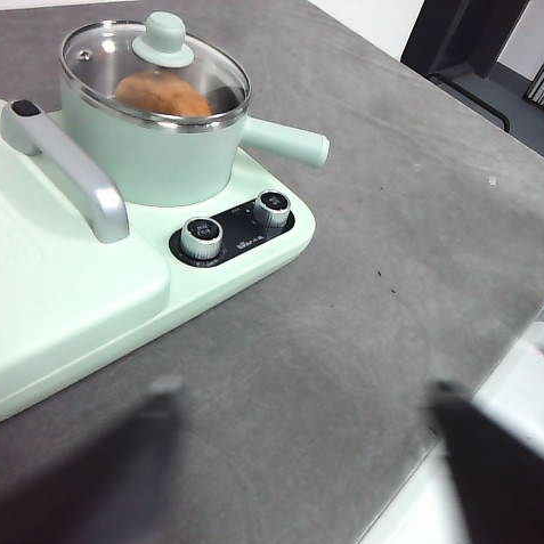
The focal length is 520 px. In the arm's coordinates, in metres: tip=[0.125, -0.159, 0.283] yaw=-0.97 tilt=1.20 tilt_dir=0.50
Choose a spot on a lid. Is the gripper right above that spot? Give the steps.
Lid: pixel (155, 65)
Where the gripper would land: below the picture
Gap right in the picture ≈ -0.106 m
Gap up in the picture ≈ 0.356 m
Picture right, in the arm's axes = (cos(yaw), sin(yaw)) = (cos(-0.97), sin(-0.97)) = (0.565, -0.825)
Picture up, in the arm's axes = (-sin(yaw), cos(yaw)) = (0.825, 0.565)
Move = gap right × picture right + gap up × picture up = -0.106 × (0.565, -0.825) + 0.356 × (0.825, 0.565) = (0.234, 0.289) m
New position = tip + move = (0.125, -0.159) + (0.234, 0.289) = (0.359, 0.130) m
Length of the move = √(0.234² + 0.289²) = 0.372 m
Lined up (within 0.02 m)? 0.372 ≥ 0.02, so no
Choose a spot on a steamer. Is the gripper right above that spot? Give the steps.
Steamer: pixel (157, 154)
Where the gripper would land: below the picture
Gap right in the picture ≈ -0.090 m
Gap up in the picture ≈ 0.302 m
Picture right, in the arm's axes = (cos(yaw), sin(yaw)) = (cos(-0.97), sin(-0.97)) = (0.565, -0.825)
Picture up, in the arm's axes = (-sin(yaw), cos(yaw)) = (0.825, 0.565)
Move = gap right × picture right + gap up × picture up = -0.090 × (0.565, -0.825) + 0.302 × (0.825, 0.565) = (0.198, 0.245) m
New position = tip + move = (0.125, -0.159) + (0.198, 0.245) = (0.323, 0.086) m
Length of the move = √(0.198² + 0.245²) = 0.315 m
Lined up (within 0.02 m)? 0.315 ≥ 0.02, so no
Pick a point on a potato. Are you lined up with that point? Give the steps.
Potato: pixel (162, 96)
Where the gripper would land: below the picture
Gap right in the picture ≈ -0.097 m
Gap up in the picture ≈ 0.345 m
Picture right, in the arm's axes = (cos(yaw), sin(yaw)) = (cos(-0.97), sin(-0.97)) = (0.565, -0.825)
Picture up, in the arm's axes = (-sin(yaw), cos(yaw)) = (0.825, 0.565)
Move = gap right × picture right + gap up × picture up = -0.097 × (0.565, -0.825) + 0.345 × (0.825, 0.565) = (0.230, 0.275) m
New position = tip + move = (0.125, -0.159) + (0.230, 0.275) = (0.355, 0.116) m
Length of the move = √(0.230² + 0.275²) = 0.359 m
Lined up (within 0.02 m)? 0.359 ≥ 0.02, so no
